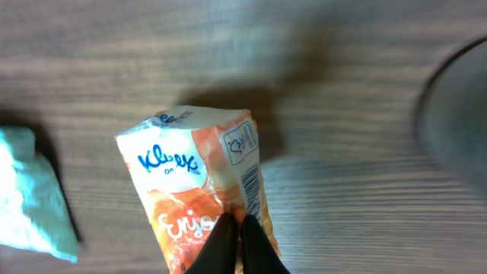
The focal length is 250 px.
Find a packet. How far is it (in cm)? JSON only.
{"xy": [190, 148], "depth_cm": 8.7}
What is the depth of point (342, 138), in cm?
13.1
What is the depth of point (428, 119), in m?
0.110
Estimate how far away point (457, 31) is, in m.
0.104
